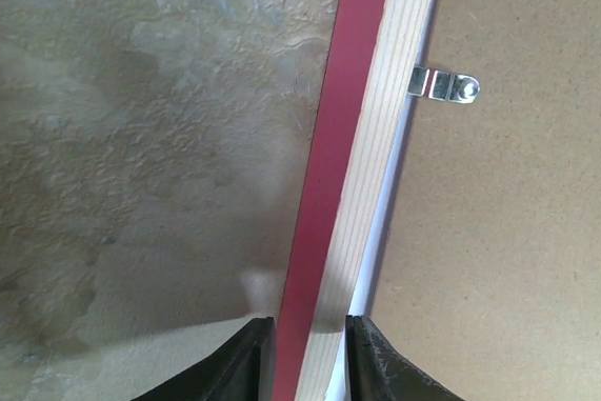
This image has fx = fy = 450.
### so is the small metal clip left of the tool tip or what
A. Yes
B. No
B

### How far does the hand need to go straight ahead to be even with the small metal clip?
A. 99 millimetres
B. 175 millimetres
C. 31 millimetres
D. 56 millimetres
D

